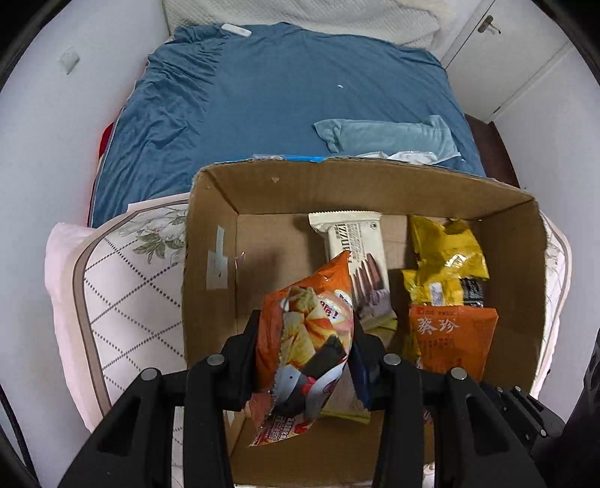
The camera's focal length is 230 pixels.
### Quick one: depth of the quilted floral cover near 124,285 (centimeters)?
19.9

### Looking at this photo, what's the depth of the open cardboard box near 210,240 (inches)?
6.7

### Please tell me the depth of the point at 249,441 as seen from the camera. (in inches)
6.9

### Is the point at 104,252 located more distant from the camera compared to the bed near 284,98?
no

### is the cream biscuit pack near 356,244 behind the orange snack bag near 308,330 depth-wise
yes

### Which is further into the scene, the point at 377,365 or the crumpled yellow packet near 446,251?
crumpled yellow packet near 446,251

